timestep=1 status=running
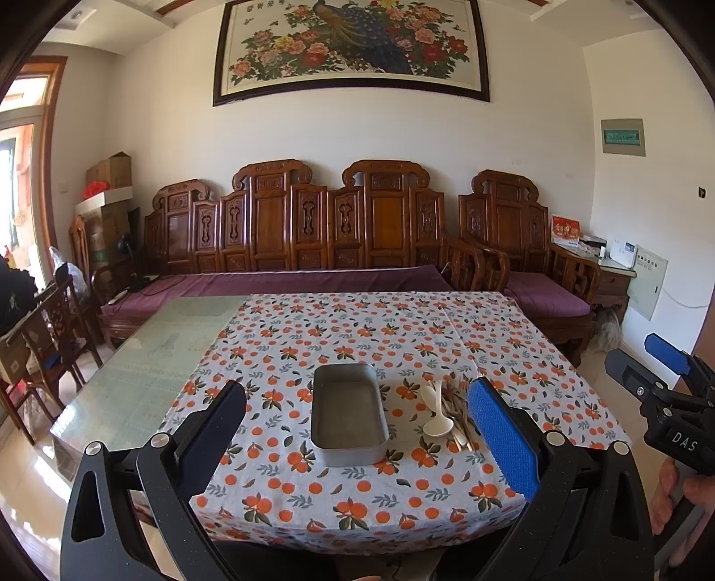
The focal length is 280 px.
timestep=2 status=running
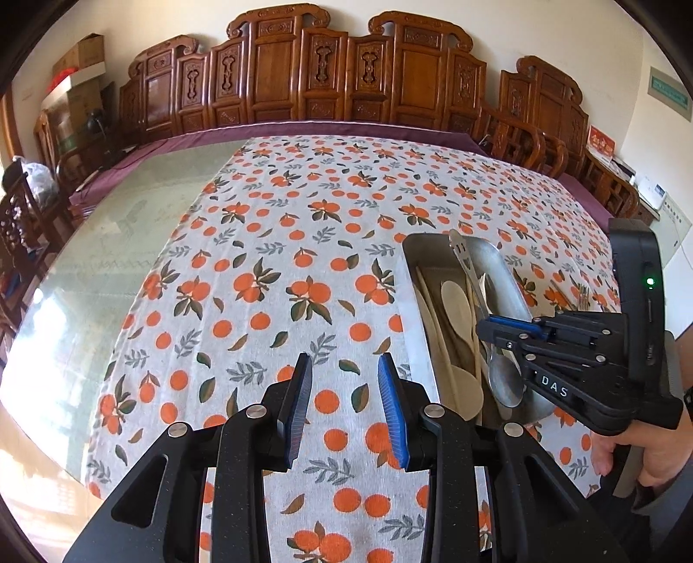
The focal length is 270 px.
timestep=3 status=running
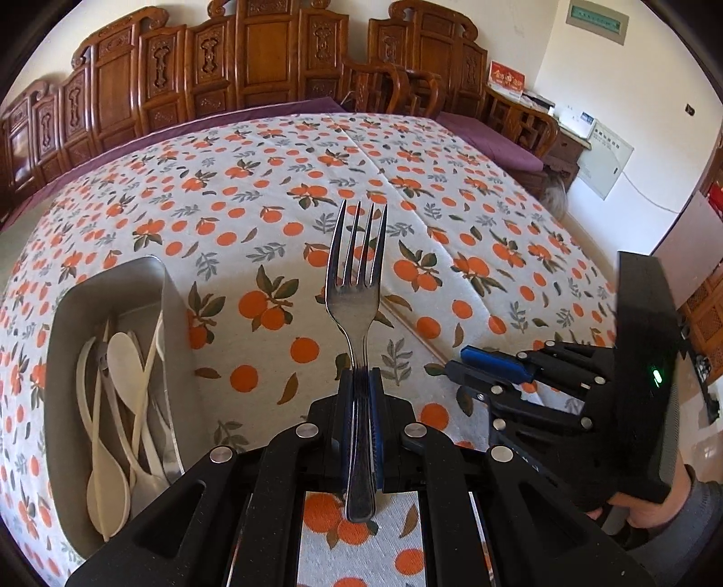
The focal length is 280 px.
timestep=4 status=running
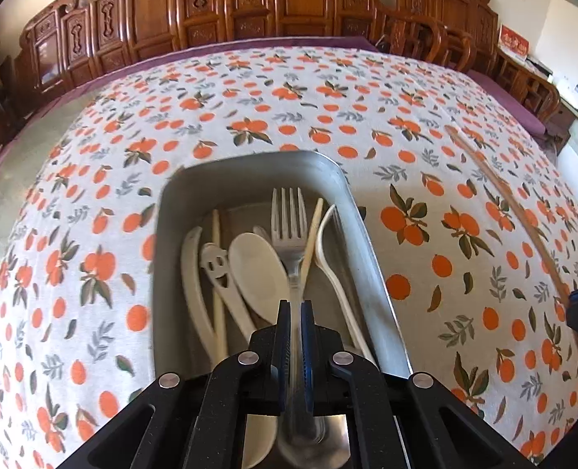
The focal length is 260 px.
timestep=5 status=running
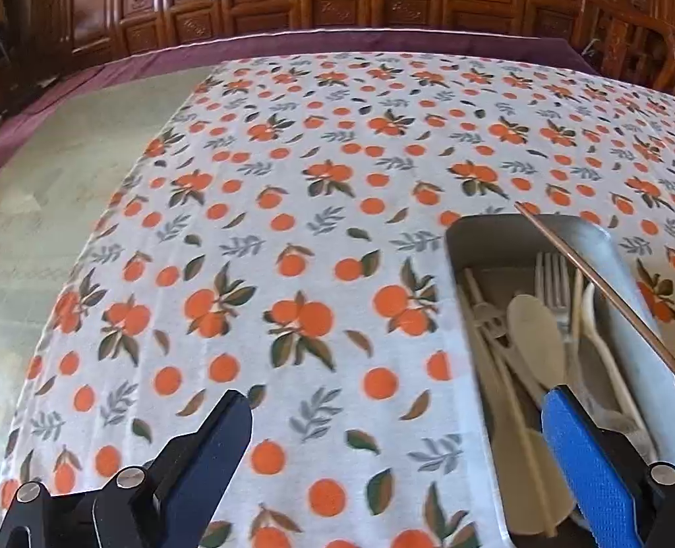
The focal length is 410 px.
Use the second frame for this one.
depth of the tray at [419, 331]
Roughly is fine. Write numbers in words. twenty-one centimetres
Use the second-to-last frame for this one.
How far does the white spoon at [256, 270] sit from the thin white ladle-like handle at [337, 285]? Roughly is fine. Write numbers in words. five centimetres
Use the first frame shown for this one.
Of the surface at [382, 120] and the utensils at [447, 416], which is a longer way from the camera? the surface at [382, 120]
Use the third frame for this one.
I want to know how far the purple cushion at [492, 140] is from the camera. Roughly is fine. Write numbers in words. ninety centimetres
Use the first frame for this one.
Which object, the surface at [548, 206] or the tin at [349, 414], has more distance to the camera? the surface at [548, 206]
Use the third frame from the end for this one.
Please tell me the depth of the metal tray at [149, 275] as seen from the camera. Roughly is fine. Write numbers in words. seventeen centimetres
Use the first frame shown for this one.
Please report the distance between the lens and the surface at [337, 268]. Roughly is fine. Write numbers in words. one hundred sixty-two centimetres
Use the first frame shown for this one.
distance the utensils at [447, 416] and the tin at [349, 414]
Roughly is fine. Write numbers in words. nineteen centimetres
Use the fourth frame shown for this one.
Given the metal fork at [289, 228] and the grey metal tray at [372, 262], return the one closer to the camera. the grey metal tray
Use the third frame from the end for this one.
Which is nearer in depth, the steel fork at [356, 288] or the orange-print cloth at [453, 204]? the steel fork
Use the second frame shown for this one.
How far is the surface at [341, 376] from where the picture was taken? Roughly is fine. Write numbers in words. twenty-three centimetres
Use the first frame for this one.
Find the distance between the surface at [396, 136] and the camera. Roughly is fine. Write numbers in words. one hundred forty-three centimetres
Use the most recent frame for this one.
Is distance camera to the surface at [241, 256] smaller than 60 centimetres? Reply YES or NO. YES
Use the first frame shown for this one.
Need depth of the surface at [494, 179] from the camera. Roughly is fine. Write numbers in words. one hundred forty-seven centimetres
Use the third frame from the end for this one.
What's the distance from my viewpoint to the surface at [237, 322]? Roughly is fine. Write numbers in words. twenty centimetres
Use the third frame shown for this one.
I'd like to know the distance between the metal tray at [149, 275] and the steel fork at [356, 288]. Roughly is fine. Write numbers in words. seventeen centimetres
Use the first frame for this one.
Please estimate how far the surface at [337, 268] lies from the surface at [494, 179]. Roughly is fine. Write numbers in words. one hundred seventeen centimetres
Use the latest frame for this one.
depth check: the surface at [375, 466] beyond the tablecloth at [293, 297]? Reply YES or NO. NO
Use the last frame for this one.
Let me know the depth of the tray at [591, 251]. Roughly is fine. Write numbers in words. twenty-five centimetres
